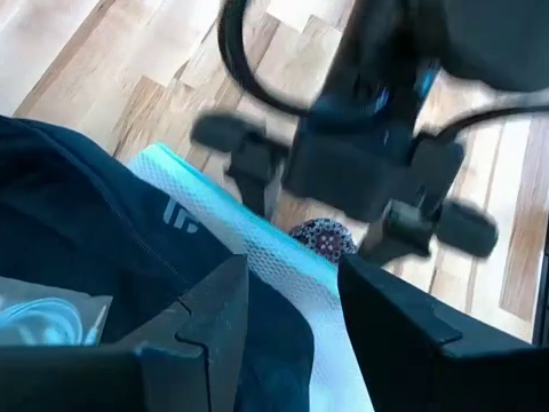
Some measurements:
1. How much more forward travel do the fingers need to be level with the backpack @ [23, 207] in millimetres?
154 mm
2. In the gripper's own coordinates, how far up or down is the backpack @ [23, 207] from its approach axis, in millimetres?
Down 35 mm
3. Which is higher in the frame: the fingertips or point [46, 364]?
The fingertips
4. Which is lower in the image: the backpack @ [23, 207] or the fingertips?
The fingertips
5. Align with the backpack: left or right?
Left
